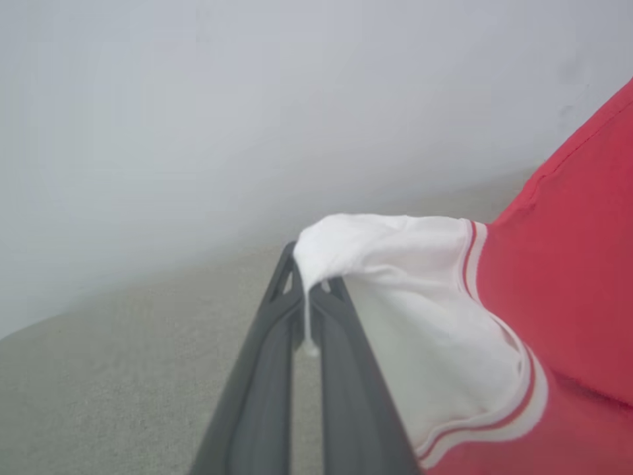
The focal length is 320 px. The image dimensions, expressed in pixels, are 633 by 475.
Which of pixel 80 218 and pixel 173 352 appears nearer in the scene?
pixel 173 352

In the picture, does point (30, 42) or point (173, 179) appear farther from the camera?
point (173, 179)

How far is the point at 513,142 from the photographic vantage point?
0.67 m

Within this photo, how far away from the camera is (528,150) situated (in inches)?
27.36

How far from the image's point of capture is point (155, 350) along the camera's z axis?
0.34 m

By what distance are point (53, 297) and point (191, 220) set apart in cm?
29.4

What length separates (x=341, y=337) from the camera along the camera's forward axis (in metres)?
0.07

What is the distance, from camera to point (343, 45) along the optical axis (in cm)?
48.2

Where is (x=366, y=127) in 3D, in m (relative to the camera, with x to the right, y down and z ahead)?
(0.089, -0.195, 0.565)

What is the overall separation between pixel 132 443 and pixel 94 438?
0.126 ft

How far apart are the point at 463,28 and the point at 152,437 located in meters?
0.68

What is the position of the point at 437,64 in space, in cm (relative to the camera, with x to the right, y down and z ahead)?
(20.8, -29.6, 53.6)

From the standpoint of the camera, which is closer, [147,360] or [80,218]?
[147,360]

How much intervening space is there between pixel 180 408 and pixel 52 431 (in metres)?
0.12

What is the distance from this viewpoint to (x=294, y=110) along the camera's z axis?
1.693ft

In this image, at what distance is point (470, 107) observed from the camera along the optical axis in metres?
0.60

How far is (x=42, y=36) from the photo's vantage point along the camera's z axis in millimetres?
385

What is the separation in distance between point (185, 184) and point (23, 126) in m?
0.22

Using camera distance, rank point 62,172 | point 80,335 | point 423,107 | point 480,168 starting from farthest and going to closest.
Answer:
point 480,168 > point 423,107 > point 62,172 > point 80,335

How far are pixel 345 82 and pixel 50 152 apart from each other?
1.490 feet

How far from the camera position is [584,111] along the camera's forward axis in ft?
2.22

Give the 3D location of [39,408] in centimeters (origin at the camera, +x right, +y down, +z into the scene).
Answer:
(-26.0, 16.1, 30.0)

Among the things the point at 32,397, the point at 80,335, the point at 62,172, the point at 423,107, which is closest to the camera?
the point at 32,397
